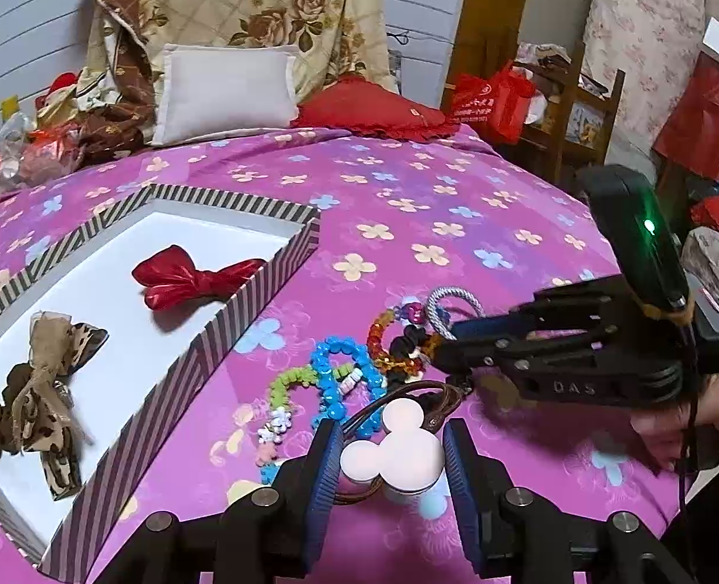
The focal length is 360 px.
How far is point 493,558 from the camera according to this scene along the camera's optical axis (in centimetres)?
5.5

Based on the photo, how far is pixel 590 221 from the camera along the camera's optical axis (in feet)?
1.854

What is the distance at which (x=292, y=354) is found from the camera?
0.761 feet

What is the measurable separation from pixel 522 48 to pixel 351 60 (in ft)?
2.380

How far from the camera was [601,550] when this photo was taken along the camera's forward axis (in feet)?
0.165

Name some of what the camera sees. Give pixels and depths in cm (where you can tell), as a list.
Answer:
- bedspread (394,201): 46.6 cm
- brown hair tie (400,403)

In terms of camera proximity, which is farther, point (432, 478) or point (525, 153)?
point (525, 153)

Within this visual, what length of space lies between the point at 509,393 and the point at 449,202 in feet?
1.102

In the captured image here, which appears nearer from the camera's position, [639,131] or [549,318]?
[549,318]

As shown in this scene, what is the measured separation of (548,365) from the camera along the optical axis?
15.1 cm

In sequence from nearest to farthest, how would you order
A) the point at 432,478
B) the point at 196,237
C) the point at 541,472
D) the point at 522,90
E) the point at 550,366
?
1. the point at 432,478
2. the point at 550,366
3. the point at 541,472
4. the point at 196,237
5. the point at 522,90

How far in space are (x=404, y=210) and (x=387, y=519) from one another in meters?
0.366

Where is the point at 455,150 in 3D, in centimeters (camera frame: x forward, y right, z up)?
(81.0, 22.3, 35.0)

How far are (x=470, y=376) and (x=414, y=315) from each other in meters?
0.070

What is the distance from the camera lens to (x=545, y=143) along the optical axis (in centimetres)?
113.4

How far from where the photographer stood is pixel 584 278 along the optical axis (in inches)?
14.62

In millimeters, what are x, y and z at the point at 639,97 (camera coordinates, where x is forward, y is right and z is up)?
(1117, 1245, 973)

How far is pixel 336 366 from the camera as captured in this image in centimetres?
22.6
